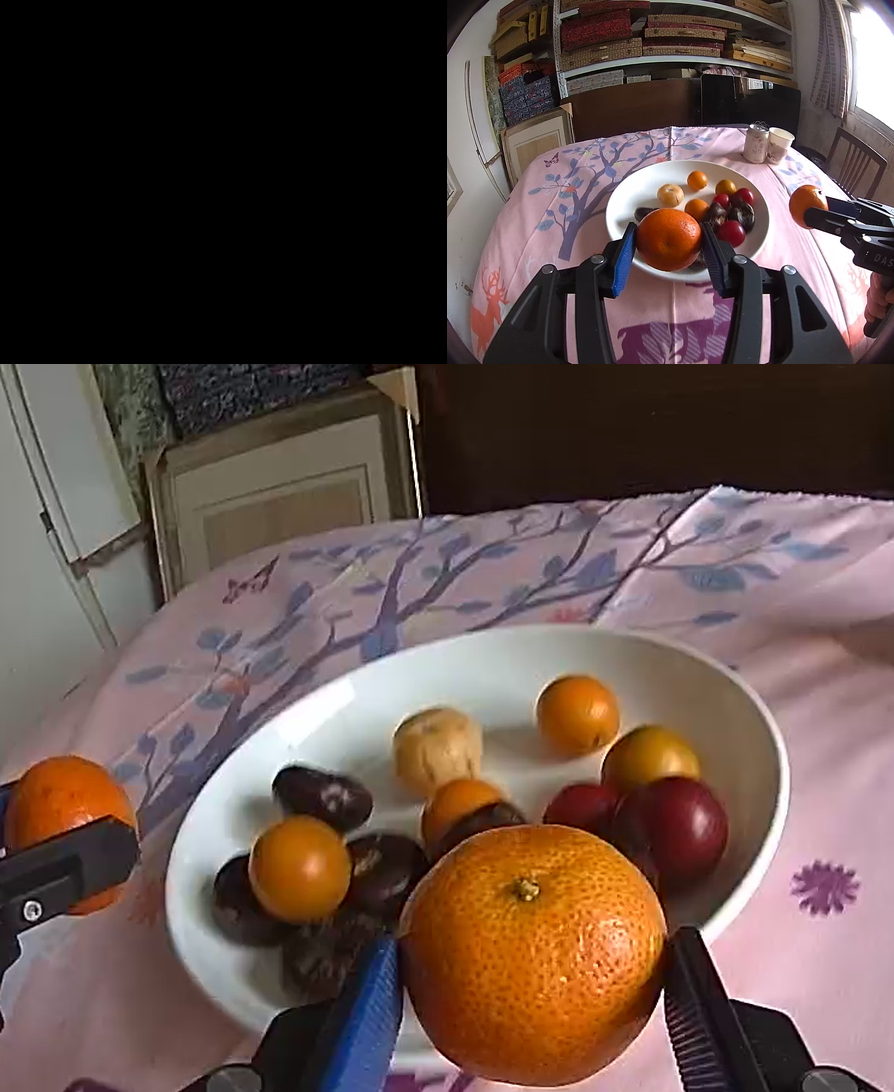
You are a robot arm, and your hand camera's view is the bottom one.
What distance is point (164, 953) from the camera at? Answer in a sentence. From where the picture was taken, point (164, 953) is about 311 mm away.
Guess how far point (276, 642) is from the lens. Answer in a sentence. From the viewpoint of this photo, point (276, 642) is 555 mm away.
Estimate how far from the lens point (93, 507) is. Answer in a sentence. From the lens, point (93, 507) is about 1416 mm away.
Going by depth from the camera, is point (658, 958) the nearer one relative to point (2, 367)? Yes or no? Yes
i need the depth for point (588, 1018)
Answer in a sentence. Point (588, 1018) appears at a camera distance of 103 mm.
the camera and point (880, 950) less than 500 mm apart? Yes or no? Yes
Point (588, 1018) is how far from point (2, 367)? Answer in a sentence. The real-world distance between point (2, 367) and point (588, 1018) is approximately 1586 mm.
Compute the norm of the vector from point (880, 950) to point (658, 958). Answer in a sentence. The distance from point (880, 950) to point (658, 958) is 153 mm.
